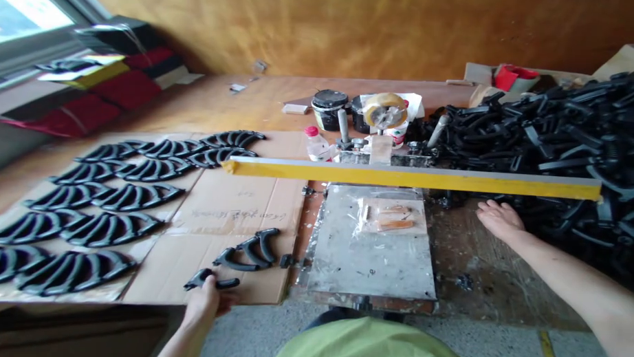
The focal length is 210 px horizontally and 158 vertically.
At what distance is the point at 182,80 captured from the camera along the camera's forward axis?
51.31 inches

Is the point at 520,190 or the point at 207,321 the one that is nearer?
the point at 520,190

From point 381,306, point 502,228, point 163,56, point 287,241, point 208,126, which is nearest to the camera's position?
point 502,228

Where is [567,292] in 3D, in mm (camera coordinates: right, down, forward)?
(340, 210, 238)

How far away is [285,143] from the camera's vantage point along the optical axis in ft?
2.63

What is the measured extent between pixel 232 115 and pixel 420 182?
105.9 cm

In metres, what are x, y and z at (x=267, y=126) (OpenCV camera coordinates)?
(-0.195, -0.284, 0.933)

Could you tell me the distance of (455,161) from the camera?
0.61 m

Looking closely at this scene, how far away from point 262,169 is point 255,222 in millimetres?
493

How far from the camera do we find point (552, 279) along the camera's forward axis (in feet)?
0.86

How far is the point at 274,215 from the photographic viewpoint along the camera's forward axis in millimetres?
619

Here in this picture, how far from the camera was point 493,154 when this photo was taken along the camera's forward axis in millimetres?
460

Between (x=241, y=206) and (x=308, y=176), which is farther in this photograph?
(x=241, y=206)

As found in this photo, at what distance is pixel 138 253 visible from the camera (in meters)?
0.63

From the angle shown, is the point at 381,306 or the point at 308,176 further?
the point at 381,306

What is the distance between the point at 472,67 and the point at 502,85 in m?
0.16

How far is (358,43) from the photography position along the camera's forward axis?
0.94 metres

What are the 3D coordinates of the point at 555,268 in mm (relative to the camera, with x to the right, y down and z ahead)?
(353, 181, 262)

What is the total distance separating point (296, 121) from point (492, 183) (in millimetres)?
888

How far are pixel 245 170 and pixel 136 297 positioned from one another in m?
0.61

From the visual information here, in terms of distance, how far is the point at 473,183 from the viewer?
12.5 centimetres

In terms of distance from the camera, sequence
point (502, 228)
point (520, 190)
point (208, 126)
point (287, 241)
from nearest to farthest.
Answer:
point (520, 190), point (502, 228), point (287, 241), point (208, 126)

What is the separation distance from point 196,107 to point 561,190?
51.00 inches
